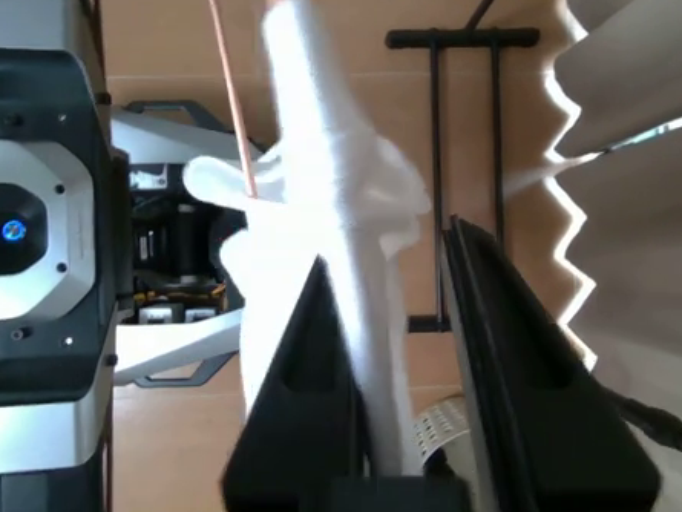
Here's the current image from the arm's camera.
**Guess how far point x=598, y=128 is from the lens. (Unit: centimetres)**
~108.7 cm.

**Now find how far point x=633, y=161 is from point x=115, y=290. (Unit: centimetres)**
~95.3 cm.

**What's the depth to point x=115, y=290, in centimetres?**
~45.4 cm.

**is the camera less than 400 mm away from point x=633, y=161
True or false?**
False.

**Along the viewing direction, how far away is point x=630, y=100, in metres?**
~0.975 m.

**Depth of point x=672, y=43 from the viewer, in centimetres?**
~83.9 cm.

